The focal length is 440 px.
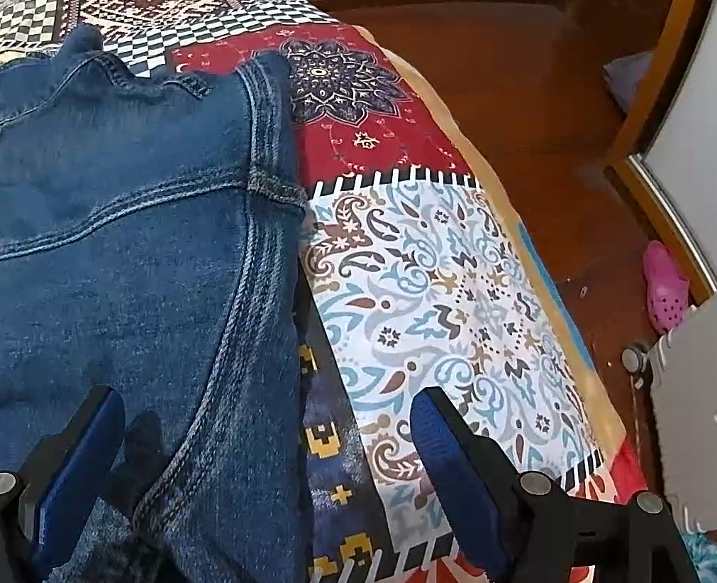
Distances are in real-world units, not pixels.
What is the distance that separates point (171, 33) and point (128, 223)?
297 millimetres

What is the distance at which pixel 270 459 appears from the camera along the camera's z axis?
0.396 feet

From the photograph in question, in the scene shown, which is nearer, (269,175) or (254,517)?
(254,517)

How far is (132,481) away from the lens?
0.106m

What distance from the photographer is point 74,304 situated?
13.5 cm

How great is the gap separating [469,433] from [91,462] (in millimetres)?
85

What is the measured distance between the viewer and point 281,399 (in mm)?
132

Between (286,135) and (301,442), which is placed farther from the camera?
(286,135)

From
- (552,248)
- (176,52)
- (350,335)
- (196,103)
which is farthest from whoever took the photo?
(552,248)

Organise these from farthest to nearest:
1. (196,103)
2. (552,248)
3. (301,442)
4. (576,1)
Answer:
(576,1), (552,248), (196,103), (301,442)

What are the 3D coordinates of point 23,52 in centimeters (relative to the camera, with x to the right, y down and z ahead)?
(-32.5, -24.9, 29.6)

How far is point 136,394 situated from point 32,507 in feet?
0.227

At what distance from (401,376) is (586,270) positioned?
85.4 centimetres

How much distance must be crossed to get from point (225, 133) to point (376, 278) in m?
0.089

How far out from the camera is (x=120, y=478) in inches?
4.17

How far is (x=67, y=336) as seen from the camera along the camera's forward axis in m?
0.129

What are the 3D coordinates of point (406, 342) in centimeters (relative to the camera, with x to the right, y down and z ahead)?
(1.8, 1.9, 16.4)

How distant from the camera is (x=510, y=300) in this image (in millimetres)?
197

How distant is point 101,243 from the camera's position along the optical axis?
149mm

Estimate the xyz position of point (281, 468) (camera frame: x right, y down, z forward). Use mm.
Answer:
(-21, 52, 121)

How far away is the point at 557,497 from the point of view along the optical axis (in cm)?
7.4

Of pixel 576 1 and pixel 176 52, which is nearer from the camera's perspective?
pixel 176 52
